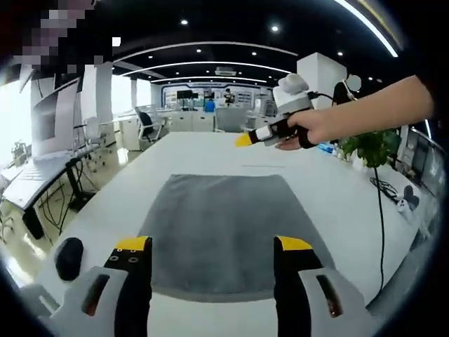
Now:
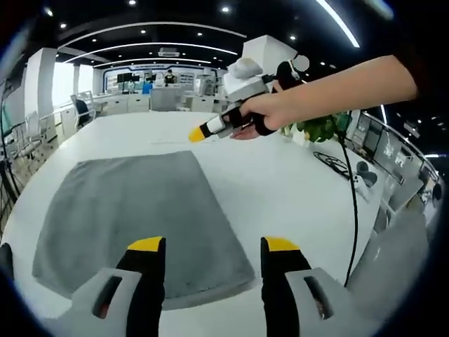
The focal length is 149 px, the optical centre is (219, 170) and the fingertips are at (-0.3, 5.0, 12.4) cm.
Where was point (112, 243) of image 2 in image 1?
[234, 249]
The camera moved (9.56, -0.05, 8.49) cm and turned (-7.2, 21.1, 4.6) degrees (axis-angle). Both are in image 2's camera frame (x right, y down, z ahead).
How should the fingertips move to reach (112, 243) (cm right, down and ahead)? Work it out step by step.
In image 1: (234, 249)
Lens distortion: too large to triangulate
Depth by eye ≈ 15.1 cm
Right of the camera ≈ -15.2 cm
Down from the camera ≈ 10.4 cm
Offset = (right, down, depth) - fingertips = (-15.2, 10.4, 15.1) - (-0.3, 5.0, 12.4) = (-14.9, 5.4, 2.7) cm
Between the fingers? no
